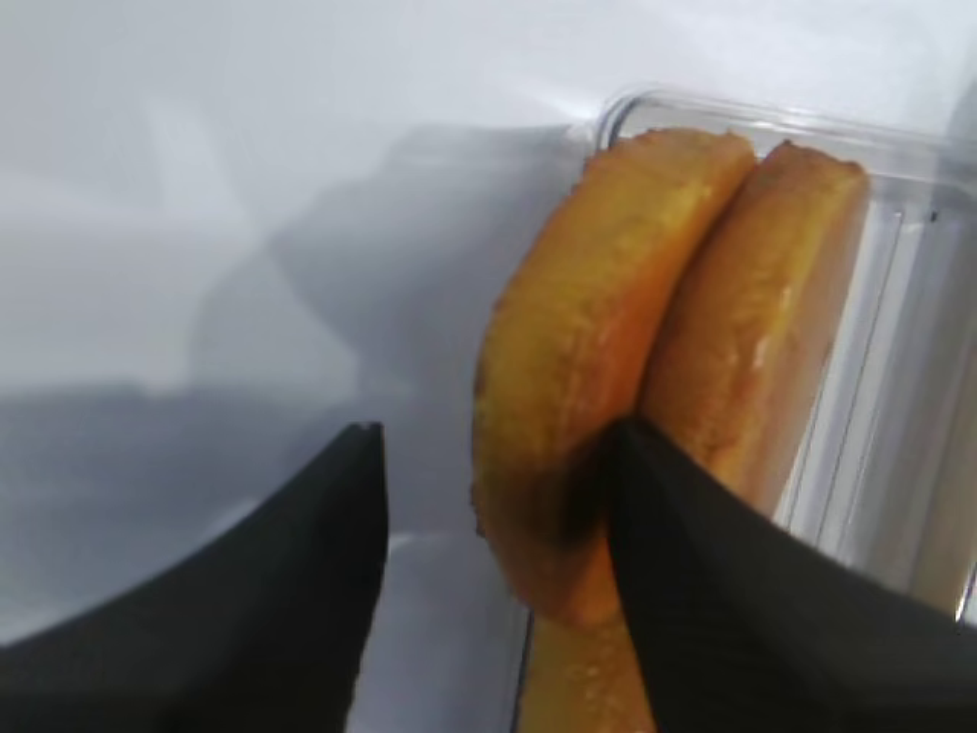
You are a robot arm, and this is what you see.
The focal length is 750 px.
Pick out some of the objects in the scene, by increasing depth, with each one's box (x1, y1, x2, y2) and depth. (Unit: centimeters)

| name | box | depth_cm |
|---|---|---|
| orange-brown bread stick | [473, 128, 756, 625] | 10.8 |
| orange-brown bread stick | [519, 145, 869, 733] | 11.5 |
| clear plastic container | [595, 90, 977, 623] | 23.2 |

